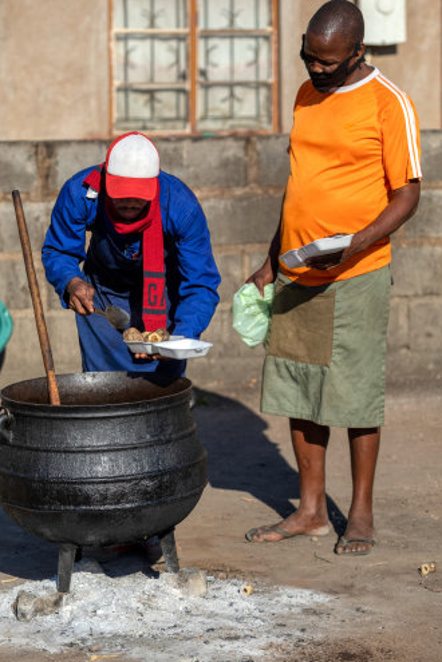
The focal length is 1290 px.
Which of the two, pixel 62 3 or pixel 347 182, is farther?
pixel 62 3

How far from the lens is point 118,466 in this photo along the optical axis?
4.40 m

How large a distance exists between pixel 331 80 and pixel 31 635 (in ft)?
7.84

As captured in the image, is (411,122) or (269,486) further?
(269,486)

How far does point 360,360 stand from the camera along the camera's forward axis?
533cm

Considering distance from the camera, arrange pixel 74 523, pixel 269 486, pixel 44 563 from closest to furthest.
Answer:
pixel 74 523 → pixel 44 563 → pixel 269 486

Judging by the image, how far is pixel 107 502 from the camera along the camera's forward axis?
439 cm

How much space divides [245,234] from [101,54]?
11.9ft

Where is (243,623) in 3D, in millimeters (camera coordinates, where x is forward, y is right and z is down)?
(4552, 78, 1033)

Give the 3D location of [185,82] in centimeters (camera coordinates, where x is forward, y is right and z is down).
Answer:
(1132, -31, -219)

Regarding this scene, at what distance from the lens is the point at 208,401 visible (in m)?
8.22

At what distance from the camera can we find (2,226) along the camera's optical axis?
8224 mm

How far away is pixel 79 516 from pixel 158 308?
93 centimetres

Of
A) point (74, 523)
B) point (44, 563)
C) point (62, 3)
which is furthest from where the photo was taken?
point (62, 3)

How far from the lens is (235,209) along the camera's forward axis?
27.1ft

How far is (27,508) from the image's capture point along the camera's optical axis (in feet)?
14.6

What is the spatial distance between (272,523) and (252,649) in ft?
4.96

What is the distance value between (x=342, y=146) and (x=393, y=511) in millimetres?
1833

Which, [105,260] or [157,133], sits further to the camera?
[157,133]

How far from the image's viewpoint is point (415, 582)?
5006 mm

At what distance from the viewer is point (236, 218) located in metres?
8.27

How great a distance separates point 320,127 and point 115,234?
938 millimetres

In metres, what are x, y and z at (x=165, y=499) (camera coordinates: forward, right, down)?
(4.49, -0.19, 0.59)
